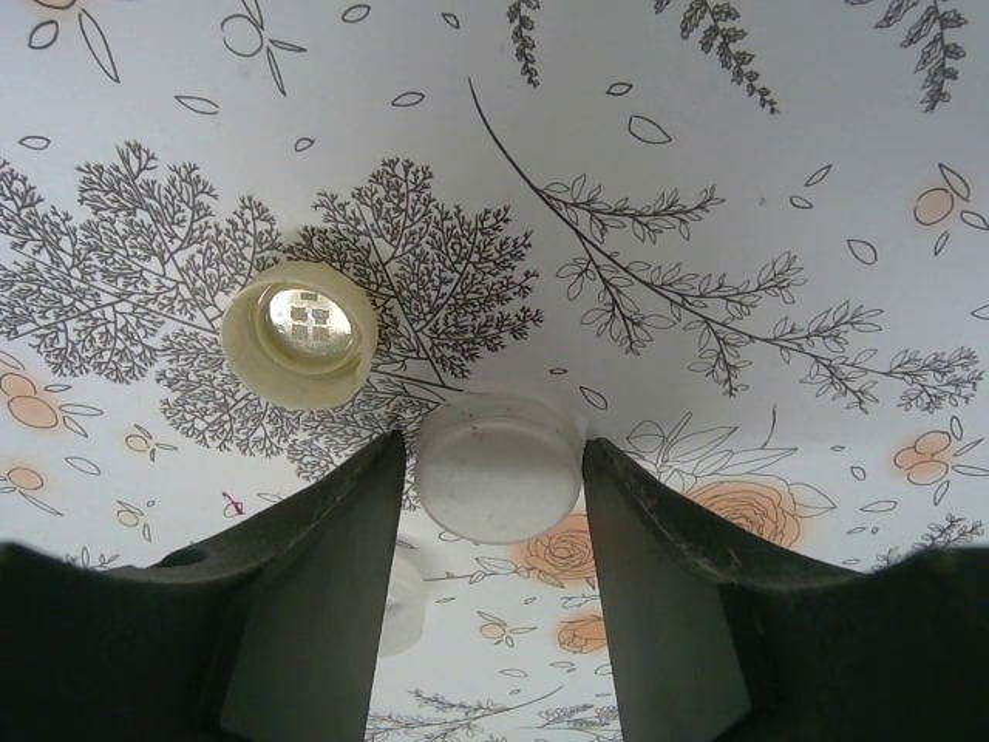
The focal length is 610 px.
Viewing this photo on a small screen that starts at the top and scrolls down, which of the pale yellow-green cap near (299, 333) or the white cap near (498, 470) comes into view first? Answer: the pale yellow-green cap
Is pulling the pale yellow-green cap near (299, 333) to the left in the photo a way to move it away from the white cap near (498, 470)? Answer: yes
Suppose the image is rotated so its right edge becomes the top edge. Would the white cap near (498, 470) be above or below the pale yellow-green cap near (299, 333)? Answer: above
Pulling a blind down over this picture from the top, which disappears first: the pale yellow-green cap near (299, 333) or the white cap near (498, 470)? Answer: the pale yellow-green cap
